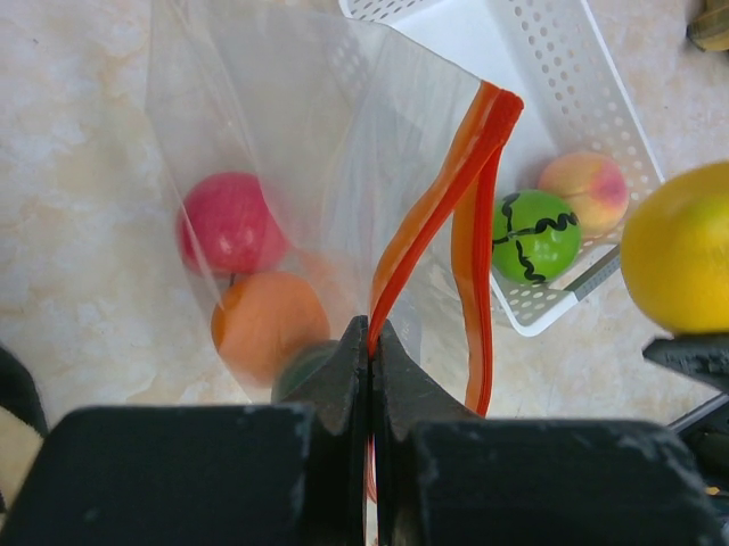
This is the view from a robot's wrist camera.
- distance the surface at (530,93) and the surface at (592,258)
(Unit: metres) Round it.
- Straight line: 0.18 metres.
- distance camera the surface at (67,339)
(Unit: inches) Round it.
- Around 12 inches.
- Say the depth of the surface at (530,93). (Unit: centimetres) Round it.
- It's roughly 45 centimetres from the lens.
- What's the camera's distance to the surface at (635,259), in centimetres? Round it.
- Approximately 16 centimetres.
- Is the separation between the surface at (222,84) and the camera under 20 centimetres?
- No
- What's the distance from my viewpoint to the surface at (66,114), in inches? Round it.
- 13 inches from the camera.
